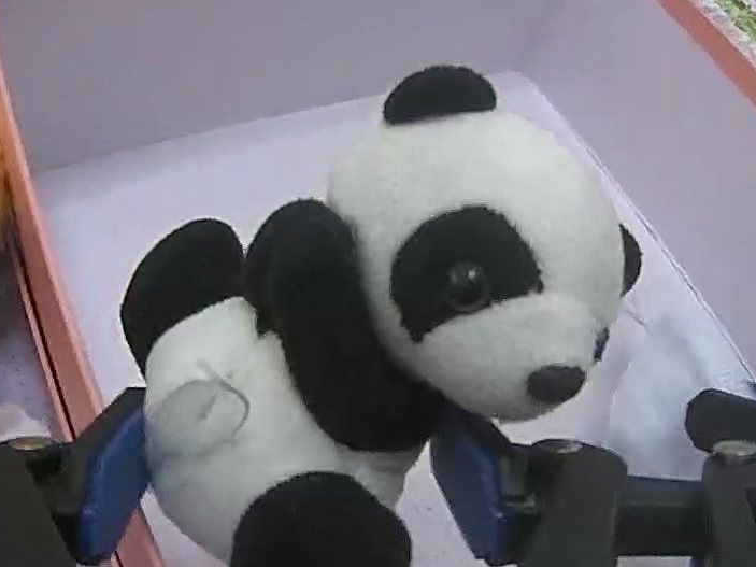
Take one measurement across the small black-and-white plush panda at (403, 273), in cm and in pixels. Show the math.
Real span ≈ 8.8 cm
Edges: (187, 534), (530, 121)
Span in the image = √((530 − 187)² + (534 − 121)²) = 537 px
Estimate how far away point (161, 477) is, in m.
0.128
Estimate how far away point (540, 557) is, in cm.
7.6
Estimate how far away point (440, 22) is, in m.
0.405
